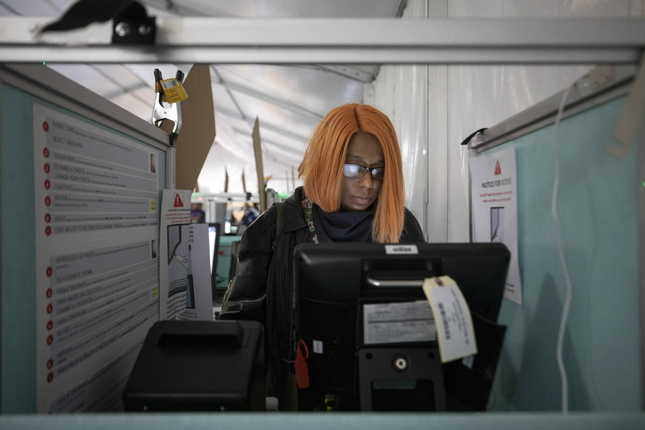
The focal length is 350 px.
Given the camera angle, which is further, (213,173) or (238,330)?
(213,173)

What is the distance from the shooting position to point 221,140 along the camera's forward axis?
902 centimetres

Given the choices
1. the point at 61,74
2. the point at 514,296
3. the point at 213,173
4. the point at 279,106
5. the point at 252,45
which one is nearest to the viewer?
the point at 252,45

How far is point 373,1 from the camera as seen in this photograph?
7.77 feet

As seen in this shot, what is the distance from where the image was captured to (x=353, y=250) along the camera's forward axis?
564 millimetres

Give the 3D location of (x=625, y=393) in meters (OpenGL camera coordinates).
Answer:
(0.40, -0.23, -0.46)

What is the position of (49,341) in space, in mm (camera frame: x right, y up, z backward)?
(-397, -184, -510)

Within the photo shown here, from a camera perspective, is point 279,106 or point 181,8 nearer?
point 181,8

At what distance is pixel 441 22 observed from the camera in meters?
0.41

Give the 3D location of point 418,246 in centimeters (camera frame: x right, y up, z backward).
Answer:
(16, -5, -57)

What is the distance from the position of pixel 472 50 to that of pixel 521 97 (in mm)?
701

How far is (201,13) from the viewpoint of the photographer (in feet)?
10.4

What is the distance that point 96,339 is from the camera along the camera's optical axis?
619mm

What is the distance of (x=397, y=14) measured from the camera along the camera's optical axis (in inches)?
96.8

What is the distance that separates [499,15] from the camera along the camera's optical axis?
111 centimetres

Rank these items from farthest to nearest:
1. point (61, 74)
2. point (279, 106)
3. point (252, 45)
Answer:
point (279, 106), point (61, 74), point (252, 45)

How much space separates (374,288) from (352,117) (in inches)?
31.3

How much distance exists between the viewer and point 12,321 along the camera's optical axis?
1.46ft

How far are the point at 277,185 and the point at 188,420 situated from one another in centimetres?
1204

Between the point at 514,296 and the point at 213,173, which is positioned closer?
the point at 514,296

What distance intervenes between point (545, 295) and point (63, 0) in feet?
15.2

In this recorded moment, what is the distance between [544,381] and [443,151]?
132 centimetres

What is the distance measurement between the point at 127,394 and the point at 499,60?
67 centimetres
